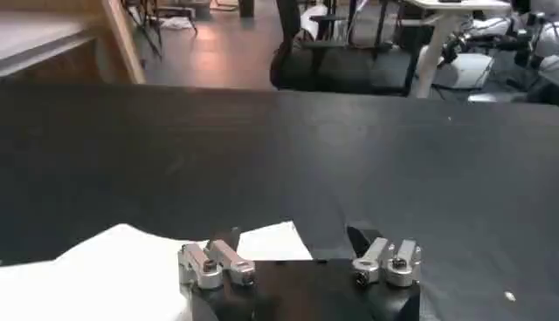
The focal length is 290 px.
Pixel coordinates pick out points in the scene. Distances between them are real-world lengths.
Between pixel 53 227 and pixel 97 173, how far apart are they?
7.9 centimetres

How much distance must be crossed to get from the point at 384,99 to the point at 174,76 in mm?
2732

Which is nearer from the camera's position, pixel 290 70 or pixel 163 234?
pixel 163 234

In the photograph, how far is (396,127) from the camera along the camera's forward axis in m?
0.41

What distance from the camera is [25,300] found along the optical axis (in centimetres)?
20.4

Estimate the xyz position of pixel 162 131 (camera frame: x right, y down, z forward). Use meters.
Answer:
(-0.166, -0.046, 0.396)

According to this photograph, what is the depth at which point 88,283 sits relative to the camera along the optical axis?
0.706 ft

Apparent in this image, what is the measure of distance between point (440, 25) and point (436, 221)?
133.8 centimetres

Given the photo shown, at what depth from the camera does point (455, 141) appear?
0.38 metres

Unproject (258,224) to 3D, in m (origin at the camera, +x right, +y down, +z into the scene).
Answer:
(-0.022, 0.056, 0.268)

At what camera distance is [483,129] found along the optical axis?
0.40 meters

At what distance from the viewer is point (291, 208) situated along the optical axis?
0.930 ft

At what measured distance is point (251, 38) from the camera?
152.97 inches

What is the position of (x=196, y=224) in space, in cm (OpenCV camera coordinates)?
(-7.9, 5.6, 26.6)

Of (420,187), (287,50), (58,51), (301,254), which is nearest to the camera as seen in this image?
(301,254)

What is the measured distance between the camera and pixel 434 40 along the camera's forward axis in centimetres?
138.5

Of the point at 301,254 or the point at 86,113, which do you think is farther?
the point at 86,113

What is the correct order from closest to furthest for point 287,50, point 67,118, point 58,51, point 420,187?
1. point 420,187
2. point 67,118
3. point 58,51
4. point 287,50

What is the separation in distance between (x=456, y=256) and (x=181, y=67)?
124.84 inches

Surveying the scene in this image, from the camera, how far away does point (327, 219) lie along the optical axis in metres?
0.27

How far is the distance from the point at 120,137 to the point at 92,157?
0.156ft

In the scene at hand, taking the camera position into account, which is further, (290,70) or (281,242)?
(290,70)

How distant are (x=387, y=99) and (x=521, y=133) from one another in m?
0.19
